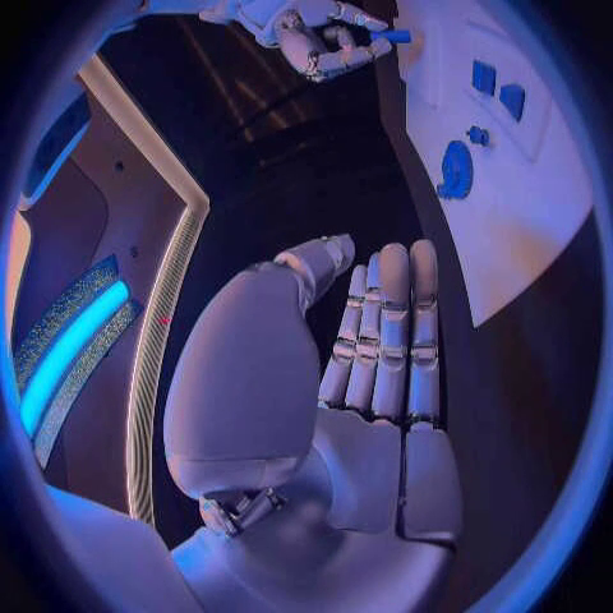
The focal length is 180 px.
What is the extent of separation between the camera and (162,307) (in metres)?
1.250

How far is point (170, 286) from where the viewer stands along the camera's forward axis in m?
1.326

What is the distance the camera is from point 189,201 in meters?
1.470

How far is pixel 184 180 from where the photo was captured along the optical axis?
1378 millimetres
